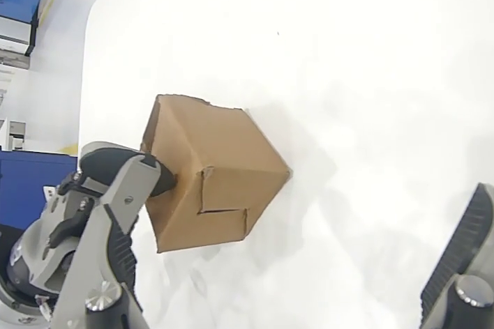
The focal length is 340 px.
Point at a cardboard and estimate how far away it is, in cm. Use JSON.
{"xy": [229, 171], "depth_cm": 22.0}
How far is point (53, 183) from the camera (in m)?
1.130
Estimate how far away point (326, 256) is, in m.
0.228
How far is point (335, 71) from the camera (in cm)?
23.2
